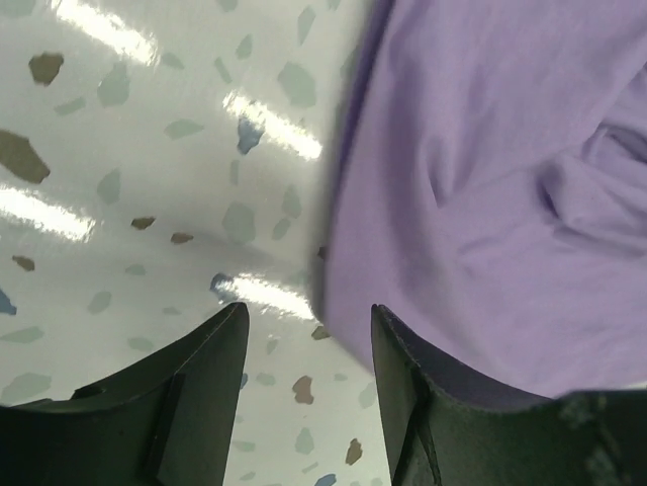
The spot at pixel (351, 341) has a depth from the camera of 21.8 cm.
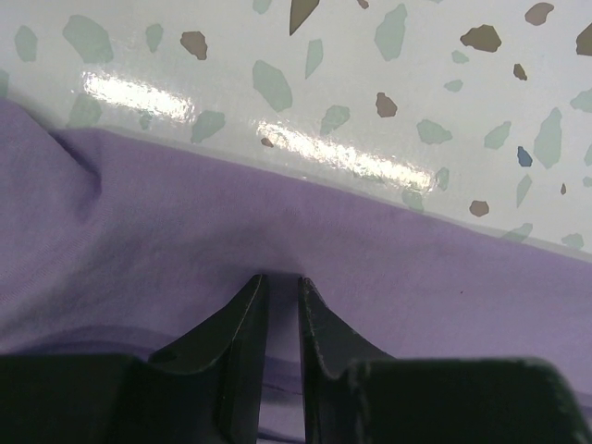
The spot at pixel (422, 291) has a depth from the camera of 16.7 cm.
